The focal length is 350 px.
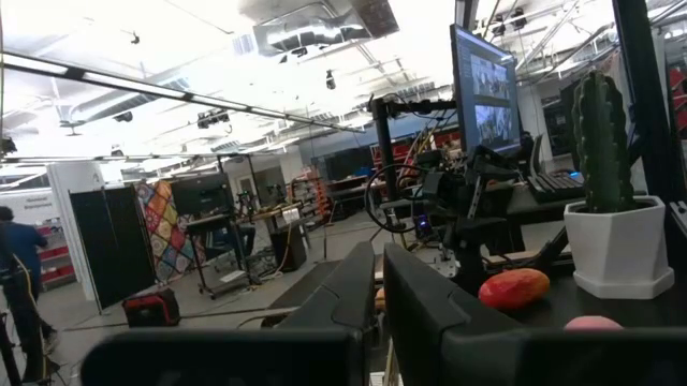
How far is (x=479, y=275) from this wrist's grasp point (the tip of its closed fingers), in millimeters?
537

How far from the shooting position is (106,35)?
3.112 metres

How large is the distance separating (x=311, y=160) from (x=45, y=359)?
3.533m

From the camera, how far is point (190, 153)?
197.46 inches

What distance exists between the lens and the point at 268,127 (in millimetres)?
5142

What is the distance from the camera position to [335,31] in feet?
12.383

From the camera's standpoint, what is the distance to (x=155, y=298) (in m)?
3.394

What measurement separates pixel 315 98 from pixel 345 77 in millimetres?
514

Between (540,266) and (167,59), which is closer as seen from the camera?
(540,266)

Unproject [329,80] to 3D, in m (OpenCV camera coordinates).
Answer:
(-0.242, -1.594, 4.796)

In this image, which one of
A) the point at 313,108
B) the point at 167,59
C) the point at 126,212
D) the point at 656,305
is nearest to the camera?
the point at 656,305

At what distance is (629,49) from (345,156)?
449.5cm

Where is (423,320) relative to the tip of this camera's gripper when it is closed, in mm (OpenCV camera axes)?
(4, 4, -44)

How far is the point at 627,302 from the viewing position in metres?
0.457

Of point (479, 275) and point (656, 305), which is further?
point (479, 275)

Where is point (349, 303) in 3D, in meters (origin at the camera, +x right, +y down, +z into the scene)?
(0.001, 0.021, 0.066)

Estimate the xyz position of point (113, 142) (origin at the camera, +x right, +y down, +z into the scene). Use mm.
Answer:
(-3152, -734, 4658)

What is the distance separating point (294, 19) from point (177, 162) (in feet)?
8.900

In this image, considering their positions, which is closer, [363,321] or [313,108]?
[363,321]

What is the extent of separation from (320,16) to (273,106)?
162.5cm

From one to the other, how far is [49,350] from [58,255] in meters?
2.335

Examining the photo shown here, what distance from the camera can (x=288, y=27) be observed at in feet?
12.028

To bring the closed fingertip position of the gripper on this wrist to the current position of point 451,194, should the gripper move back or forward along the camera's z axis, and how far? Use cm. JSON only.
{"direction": "forward", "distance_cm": 48.5}

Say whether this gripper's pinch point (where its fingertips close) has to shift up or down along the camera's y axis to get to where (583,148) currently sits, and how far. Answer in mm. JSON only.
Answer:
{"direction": "up", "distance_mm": 96}

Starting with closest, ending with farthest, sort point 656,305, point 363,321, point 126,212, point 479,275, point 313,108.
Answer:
point 363,321 → point 656,305 → point 479,275 → point 126,212 → point 313,108

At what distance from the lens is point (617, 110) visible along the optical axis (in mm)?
526

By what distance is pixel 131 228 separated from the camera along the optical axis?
4302 mm
